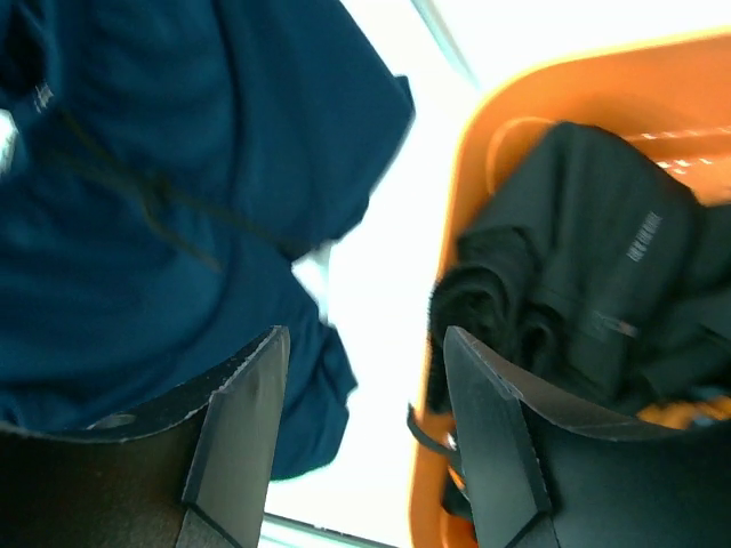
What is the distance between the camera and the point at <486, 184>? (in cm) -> 36.7 centimetres
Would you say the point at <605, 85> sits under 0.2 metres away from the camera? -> No
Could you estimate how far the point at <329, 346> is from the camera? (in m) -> 0.496 metres
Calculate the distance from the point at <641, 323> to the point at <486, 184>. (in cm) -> 15.7 centimetres
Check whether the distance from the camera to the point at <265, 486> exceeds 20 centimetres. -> No
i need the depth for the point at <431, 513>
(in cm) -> 30.2 centimetres
